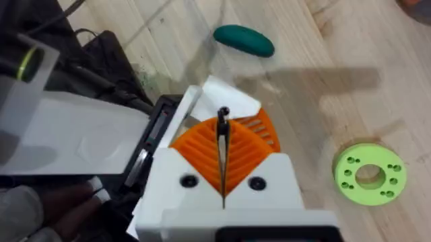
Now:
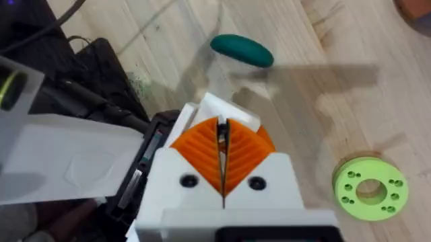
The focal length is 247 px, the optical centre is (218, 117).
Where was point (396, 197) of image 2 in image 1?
[395, 181]
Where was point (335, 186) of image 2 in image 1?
[335, 172]
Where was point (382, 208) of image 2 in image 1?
[381, 192]
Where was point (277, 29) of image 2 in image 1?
[278, 20]
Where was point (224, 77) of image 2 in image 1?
[226, 67]
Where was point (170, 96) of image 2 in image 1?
[174, 86]
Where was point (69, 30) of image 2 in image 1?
[76, 24]
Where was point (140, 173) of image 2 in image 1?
[145, 153]
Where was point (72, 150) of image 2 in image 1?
[86, 125]
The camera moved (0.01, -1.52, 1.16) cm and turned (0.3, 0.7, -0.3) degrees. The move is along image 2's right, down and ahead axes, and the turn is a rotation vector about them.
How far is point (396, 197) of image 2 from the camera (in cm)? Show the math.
In image 1: (395, 181)
Lens distortion: small
Corrected for the turn = (395, 181) rotated by (-0.3, -0.7, 0.3) degrees = (390, 183)
Parallax in y = 183 − 197 = -14 px
Pixels from centre = 183 − 117 = 66 px
Depth = (focal length × move down − pixels from centre × move ahead) ÷ parallax = (247 × (-1.52) − 66 × 1.16) ÷ (-14) = (-375.44 − 76.56) ÷ (-14) = -452 ÷ (-14) = 32.3 cm
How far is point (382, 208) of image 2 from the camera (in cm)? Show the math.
In image 1: (381, 192)
Lens distortion: small
Corrected for the turn = (381, 192) rotated by (-0.3, -0.7, 0.3) degrees = (377, 194)
Parallax in y = 194 − 208 = -14 px
Pixels from centre = 194 − 117 = 77 px
Depth = (focal length × move down − pixels from centre × move ahead) ÷ parallax = (247 × (-1.52) − 77 × 1.16) ÷ (-14) = (-375.44 − 89.32) ÷ (-14) = -464.76 ÷ (-14) = 33.2 cm
